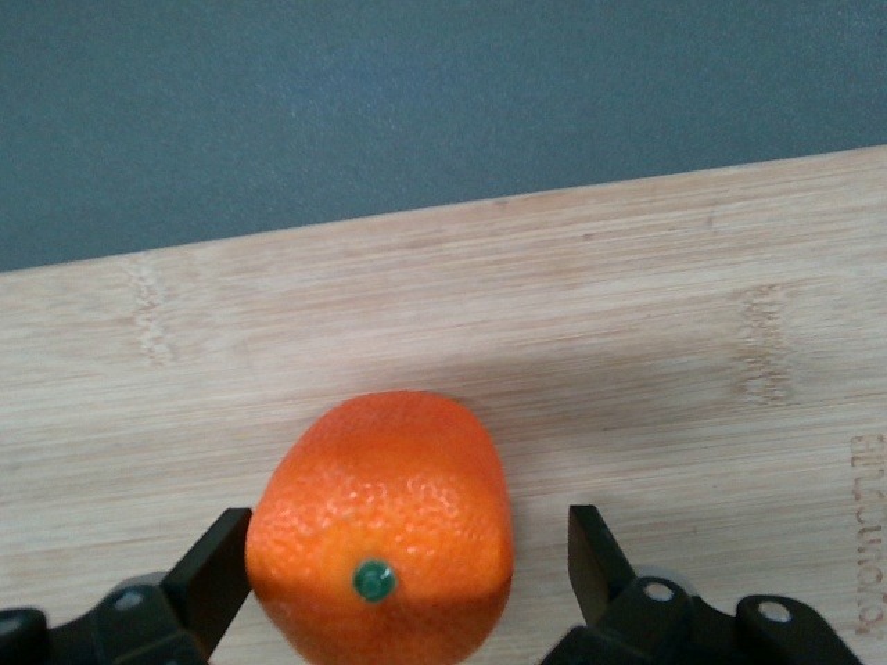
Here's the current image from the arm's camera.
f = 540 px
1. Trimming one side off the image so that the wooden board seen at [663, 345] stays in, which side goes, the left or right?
left
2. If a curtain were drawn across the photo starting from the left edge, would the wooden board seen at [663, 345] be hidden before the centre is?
no
